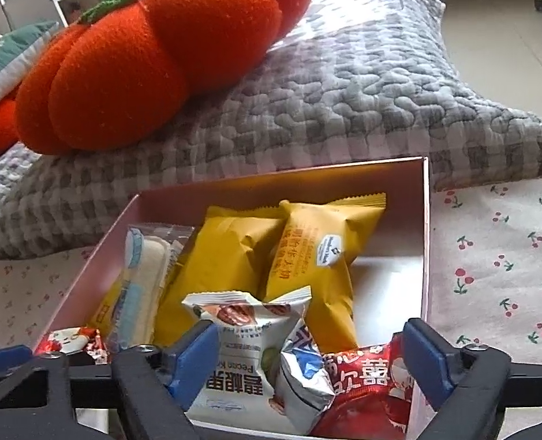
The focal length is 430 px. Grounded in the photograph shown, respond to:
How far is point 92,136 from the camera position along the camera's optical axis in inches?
14.63

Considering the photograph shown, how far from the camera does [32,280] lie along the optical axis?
43.2 centimetres

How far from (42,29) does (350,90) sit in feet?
2.37

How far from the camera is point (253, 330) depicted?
204 millimetres

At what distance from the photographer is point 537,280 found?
0.22 metres

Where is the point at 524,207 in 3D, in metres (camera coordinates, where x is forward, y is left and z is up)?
(0.267, -0.179, 0.009)

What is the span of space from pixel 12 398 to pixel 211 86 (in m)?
0.35

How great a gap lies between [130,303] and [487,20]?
1.78 m

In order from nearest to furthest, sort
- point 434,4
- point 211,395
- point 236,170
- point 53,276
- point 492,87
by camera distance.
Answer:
1. point 211,395
2. point 236,170
3. point 53,276
4. point 434,4
5. point 492,87

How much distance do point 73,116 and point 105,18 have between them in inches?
4.30

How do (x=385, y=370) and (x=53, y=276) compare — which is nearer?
(x=385, y=370)

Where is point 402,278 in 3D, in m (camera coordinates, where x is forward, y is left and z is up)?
(0.264, -0.083, -0.038)

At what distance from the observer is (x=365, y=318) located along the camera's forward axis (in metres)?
0.25

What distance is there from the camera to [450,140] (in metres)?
0.30

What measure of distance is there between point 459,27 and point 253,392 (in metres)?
1.72

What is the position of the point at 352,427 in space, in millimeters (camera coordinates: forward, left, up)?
(173, -35, -92)

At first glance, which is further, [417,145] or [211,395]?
[417,145]

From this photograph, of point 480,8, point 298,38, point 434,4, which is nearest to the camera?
point 298,38

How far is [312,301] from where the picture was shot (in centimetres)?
22.8

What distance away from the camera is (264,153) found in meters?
0.35

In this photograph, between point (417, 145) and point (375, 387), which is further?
point (417, 145)

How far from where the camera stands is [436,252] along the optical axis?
0.27 meters

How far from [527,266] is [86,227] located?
0.40 metres
